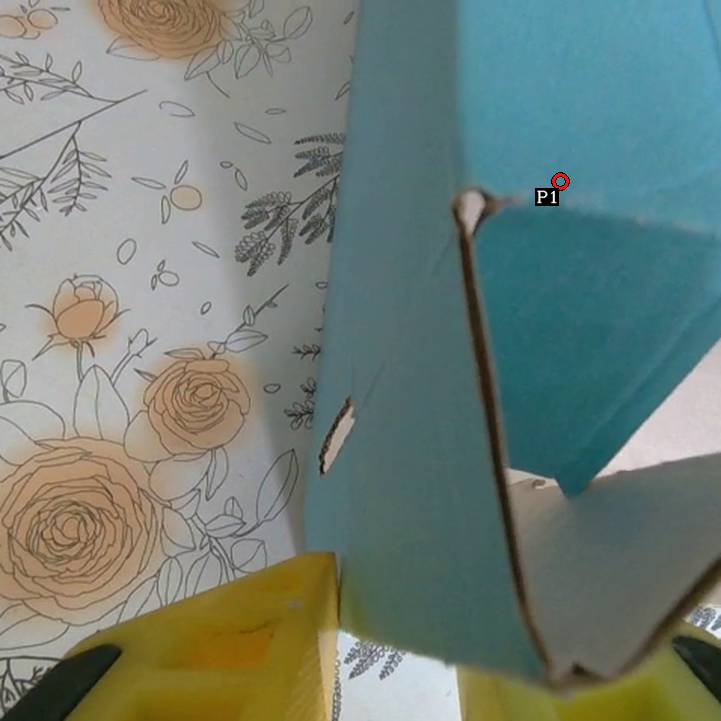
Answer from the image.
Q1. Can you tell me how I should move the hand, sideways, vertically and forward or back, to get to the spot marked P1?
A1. right: 15 millimetres, up: 63 millimetres, back: 12 millimetres

